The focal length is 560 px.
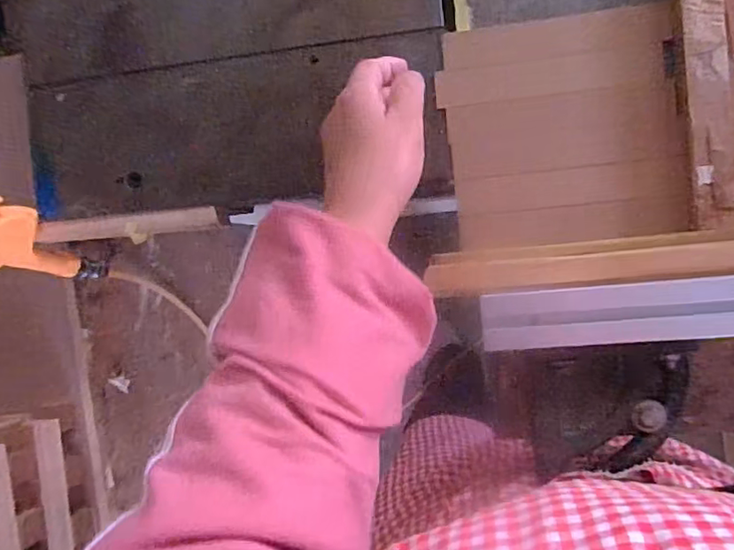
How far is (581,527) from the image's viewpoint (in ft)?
0.696

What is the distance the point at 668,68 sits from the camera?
0.387 meters

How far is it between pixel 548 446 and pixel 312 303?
0.240 meters

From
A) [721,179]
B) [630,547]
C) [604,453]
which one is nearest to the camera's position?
[630,547]

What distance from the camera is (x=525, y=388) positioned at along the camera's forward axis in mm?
417

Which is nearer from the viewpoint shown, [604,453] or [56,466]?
[604,453]

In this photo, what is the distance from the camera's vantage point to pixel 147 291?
2.409 ft

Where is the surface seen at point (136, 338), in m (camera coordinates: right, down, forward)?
(-0.282, 0.078, 0.708)

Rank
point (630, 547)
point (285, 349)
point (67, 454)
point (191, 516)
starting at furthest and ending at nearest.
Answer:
point (67, 454), point (285, 349), point (191, 516), point (630, 547)

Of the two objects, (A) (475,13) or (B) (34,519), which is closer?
(A) (475,13)

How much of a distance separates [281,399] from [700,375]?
311 mm

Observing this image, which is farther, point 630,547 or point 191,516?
point 191,516

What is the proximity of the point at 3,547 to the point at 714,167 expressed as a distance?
2.089 ft

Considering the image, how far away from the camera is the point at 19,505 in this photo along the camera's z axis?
0.521 meters

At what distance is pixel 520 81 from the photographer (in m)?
0.415

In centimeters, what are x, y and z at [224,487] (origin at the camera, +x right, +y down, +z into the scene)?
(-6.2, 9.3, 25.1)

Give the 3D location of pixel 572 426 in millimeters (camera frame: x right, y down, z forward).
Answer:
(153, 112, 411)

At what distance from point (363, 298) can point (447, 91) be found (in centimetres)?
20.2

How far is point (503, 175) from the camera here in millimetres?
420

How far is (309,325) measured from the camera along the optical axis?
0.919 ft

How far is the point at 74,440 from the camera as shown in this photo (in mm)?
596

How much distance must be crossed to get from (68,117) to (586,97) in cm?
41.5

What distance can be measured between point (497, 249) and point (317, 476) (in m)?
0.216
